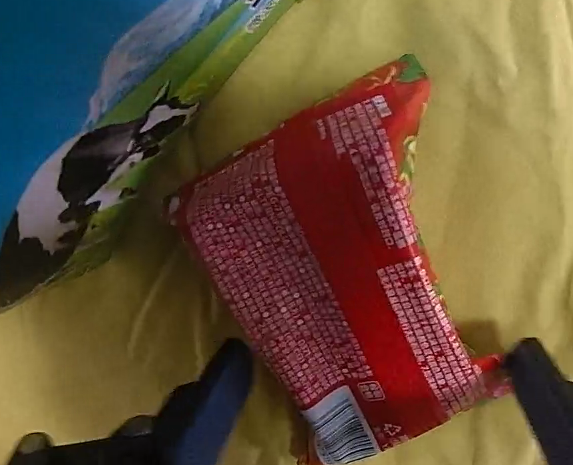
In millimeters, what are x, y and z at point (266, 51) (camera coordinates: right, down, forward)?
(-8, -53, 112)

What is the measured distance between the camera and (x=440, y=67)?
0.104 m

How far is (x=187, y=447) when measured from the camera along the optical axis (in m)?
0.071

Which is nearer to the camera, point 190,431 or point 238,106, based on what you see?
point 190,431

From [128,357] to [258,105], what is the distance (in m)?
0.098

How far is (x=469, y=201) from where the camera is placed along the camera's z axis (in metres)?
0.109

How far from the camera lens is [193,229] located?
0.314 feet

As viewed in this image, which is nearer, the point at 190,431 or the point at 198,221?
the point at 190,431

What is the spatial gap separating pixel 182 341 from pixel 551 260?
12.1 centimetres

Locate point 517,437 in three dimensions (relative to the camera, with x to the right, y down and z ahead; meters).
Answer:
(0.080, 0.076, 0.117)

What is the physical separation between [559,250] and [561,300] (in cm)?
1.7

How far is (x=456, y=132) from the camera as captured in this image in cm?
10.7

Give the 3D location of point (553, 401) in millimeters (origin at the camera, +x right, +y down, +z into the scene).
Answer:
(54, 37, 67)

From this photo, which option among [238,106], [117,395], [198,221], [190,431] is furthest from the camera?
[117,395]

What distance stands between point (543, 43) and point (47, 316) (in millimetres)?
202

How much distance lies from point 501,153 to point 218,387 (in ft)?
0.326

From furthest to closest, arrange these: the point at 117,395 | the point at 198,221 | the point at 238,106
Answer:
the point at 117,395 > the point at 238,106 > the point at 198,221

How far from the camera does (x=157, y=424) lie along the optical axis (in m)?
0.076

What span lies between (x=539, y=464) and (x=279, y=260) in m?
0.130

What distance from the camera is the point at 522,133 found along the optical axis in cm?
10.3

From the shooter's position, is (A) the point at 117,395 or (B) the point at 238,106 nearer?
(B) the point at 238,106

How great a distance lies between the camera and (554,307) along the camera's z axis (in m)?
0.109

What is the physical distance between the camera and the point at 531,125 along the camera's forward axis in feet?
0.335
